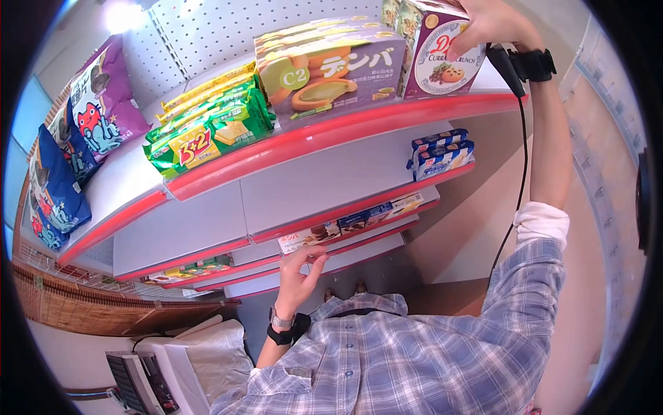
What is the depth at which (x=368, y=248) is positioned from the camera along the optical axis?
1398 mm

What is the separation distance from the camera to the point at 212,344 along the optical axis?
84.7 cm

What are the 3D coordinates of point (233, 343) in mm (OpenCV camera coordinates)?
(-637, 945, 1077)

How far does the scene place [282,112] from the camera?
8.11 inches

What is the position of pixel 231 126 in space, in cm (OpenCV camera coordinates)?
(-10.1, -7.9, 19.6)

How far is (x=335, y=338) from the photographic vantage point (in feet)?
1.042

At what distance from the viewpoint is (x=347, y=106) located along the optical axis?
227mm

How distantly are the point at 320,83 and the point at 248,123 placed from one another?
0.086 m

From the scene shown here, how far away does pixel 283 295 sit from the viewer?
1.184 ft

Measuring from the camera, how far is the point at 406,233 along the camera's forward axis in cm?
145.6

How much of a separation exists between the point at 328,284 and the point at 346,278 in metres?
0.141

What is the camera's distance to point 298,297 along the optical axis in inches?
13.82

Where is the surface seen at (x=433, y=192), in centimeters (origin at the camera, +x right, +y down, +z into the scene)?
(42.9, -3.8, 79.1)

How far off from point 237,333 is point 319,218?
119.2 cm

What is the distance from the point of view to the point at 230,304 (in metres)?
1.424
